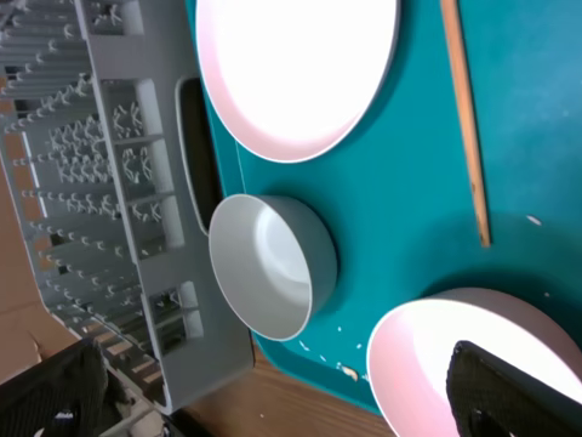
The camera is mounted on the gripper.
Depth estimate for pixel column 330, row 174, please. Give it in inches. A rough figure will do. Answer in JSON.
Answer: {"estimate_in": 12}
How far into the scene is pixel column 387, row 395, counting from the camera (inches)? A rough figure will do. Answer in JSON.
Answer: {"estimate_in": 10}
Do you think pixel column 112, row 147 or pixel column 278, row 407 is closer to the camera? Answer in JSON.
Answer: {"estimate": "pixel column 112, row 147"}
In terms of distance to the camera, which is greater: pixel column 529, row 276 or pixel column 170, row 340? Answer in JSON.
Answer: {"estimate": "pixel column 170, row 340"}
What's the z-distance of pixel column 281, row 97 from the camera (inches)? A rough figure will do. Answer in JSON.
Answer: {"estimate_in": 12}
